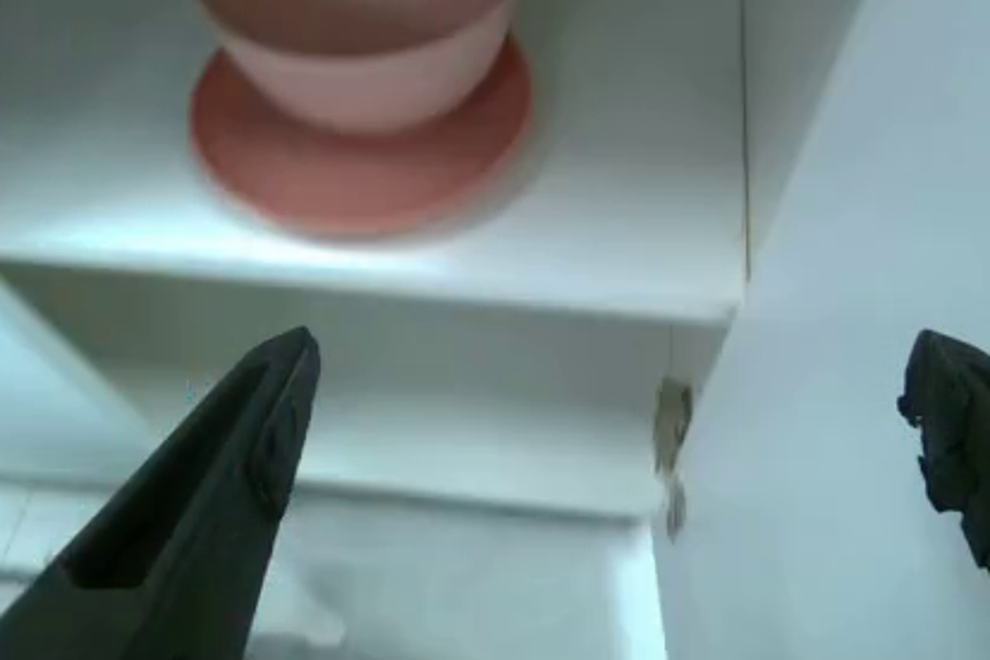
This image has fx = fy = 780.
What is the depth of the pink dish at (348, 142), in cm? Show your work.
Physical size ≈ 14.8 cm
Opposite edges: (200, 148), (523, 135)
Size in the image = √((523 − 200)² + (148 − 135)²) = 323 px
Distance from the camera = focal length × physical size ÷ size in the image = 780 × 14.8 ÷ 323 = 35.7 cm
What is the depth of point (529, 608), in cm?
66.1
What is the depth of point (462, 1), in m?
0.379
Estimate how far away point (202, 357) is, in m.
0.618
